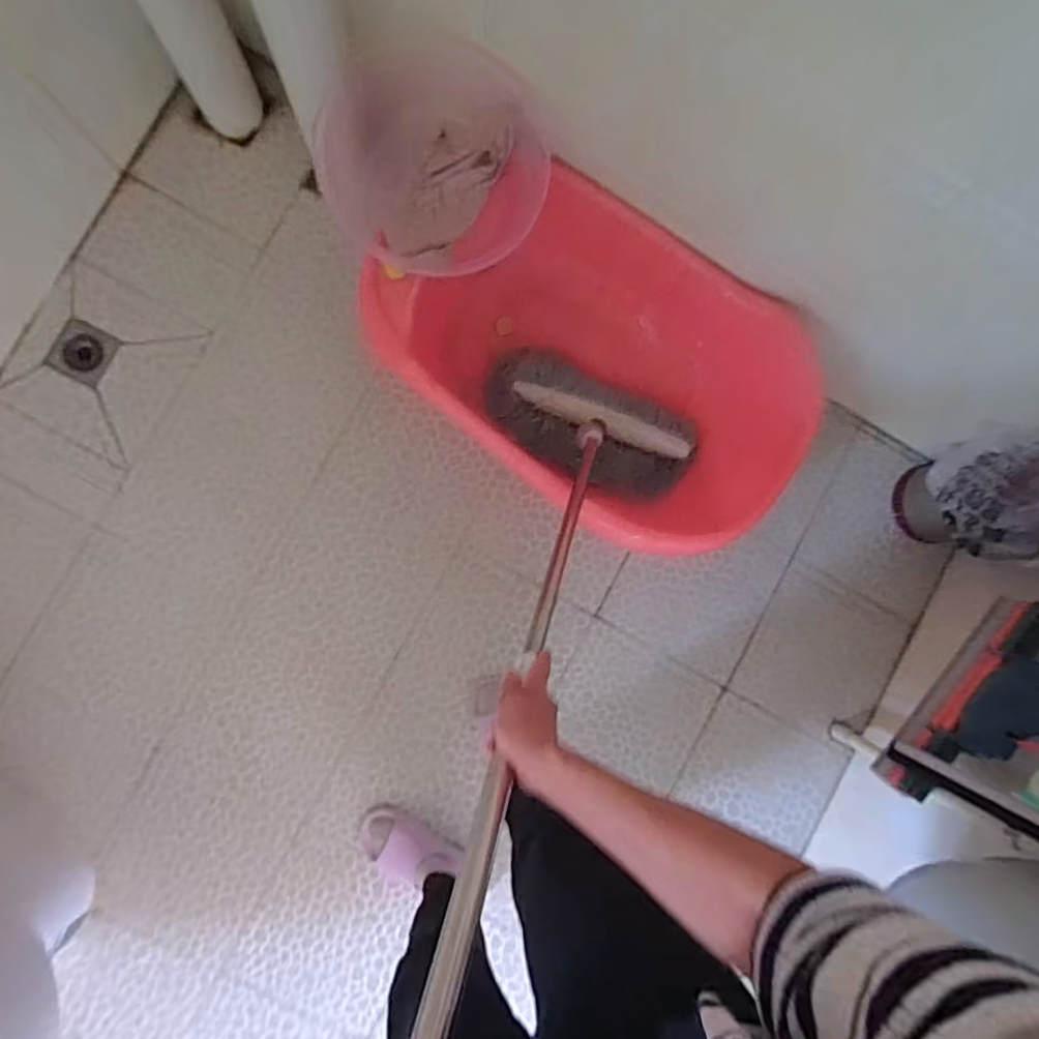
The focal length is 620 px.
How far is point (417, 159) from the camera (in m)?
0.881
